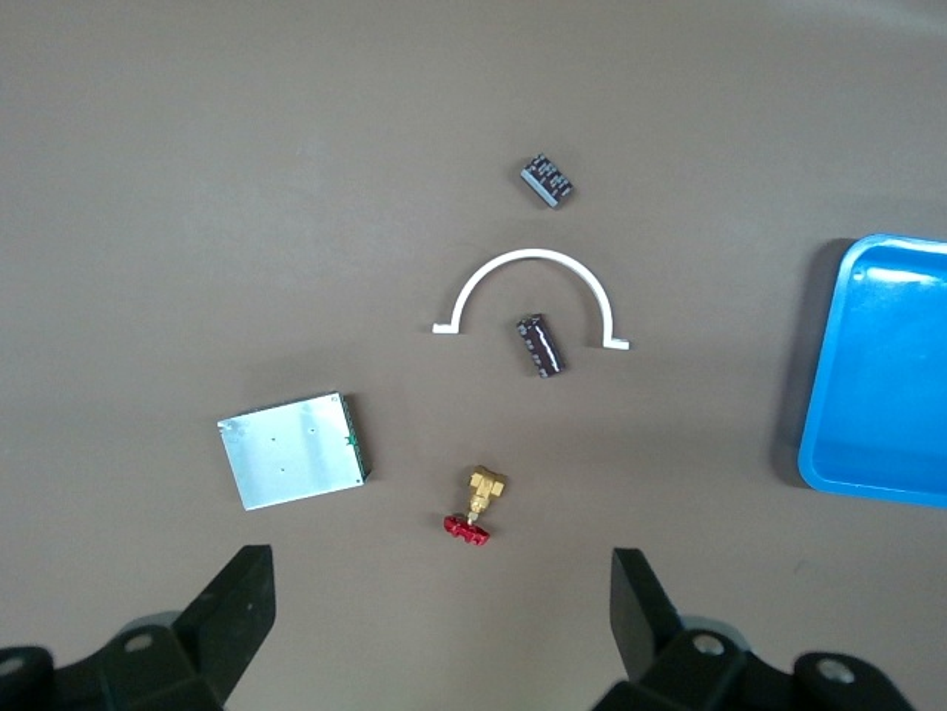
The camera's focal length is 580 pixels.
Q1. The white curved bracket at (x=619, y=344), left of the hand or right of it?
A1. Right, no doubt.

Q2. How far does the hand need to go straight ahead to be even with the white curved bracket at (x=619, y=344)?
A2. 41.8cm or so.

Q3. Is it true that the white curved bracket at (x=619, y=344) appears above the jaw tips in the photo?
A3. Yes.

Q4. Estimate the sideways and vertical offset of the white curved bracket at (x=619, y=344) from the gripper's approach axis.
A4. Move the gripper 15.1cm right and 4.3cm up.

